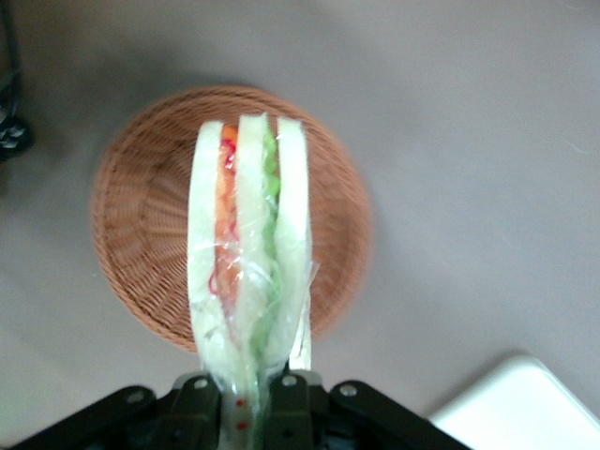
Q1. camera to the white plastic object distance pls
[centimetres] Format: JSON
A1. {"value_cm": 46.5}

